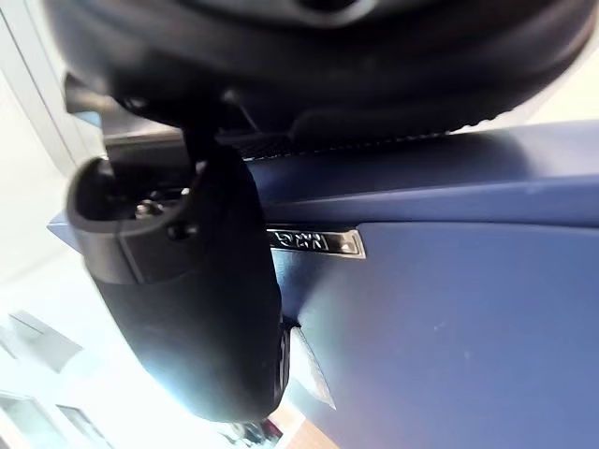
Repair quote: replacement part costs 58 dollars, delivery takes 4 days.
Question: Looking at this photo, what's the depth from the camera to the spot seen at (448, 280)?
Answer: approximately 6.1 cm

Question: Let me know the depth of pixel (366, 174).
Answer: approximately 6.4 cm

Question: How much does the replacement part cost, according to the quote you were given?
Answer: The replacement part costs 58 dollars.

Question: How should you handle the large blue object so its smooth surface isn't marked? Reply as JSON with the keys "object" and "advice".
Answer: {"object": "large blue object", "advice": "Approach slowly and use gentle contact, without scraping hard parts across its smooth surface."}

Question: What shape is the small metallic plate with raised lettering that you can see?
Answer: It is a narrow, elongated rectangle.

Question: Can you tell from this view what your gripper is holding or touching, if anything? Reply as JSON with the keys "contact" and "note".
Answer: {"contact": "unclear", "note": "A black gripper part is in front of a blue surface, but the view doesn't show clearly whether they touch or anything is held."}

